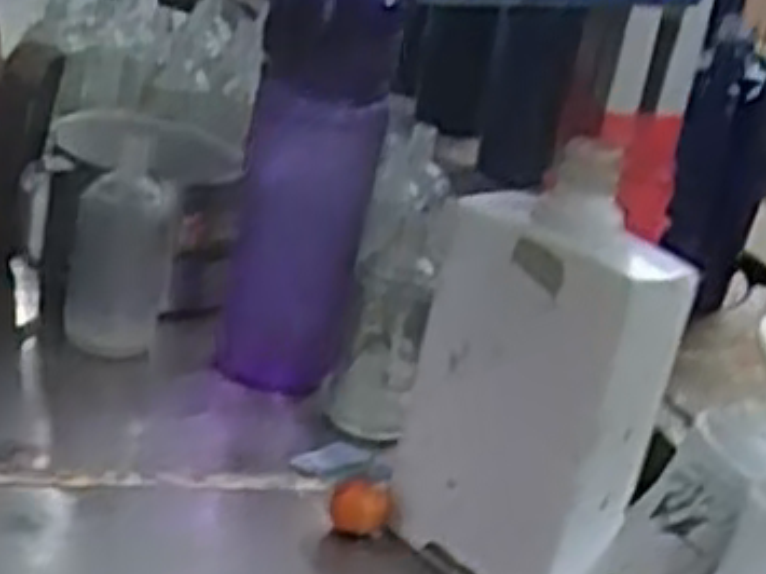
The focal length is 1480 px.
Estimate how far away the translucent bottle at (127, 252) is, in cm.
85.7
